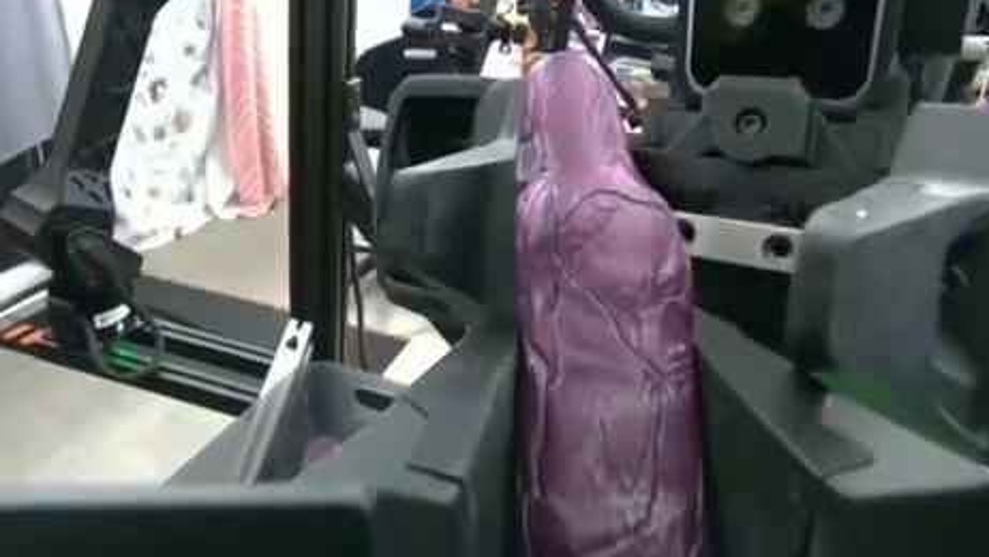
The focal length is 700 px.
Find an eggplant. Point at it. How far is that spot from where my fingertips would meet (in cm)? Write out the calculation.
Where the fingertips would meet: at (578, 346), depth ≈ 10.9 cm
Eggplant: at (604, 324), depth ≈ 8.9 cm
Ahead = object depth − fingertip depth = 8.9 − 10.9 = -2.0 cm
Right of the fingertips ≈ 0.1 cm
Down from the fingertips ≈ -0.6 cm
Total distance = √(ahead² + right² + down²) = √((-2.0)² + 0.1² + (-0.6)²) = 2.1 cm
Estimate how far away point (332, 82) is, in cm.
46.3
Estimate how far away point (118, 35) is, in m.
0.619
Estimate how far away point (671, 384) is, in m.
0.087
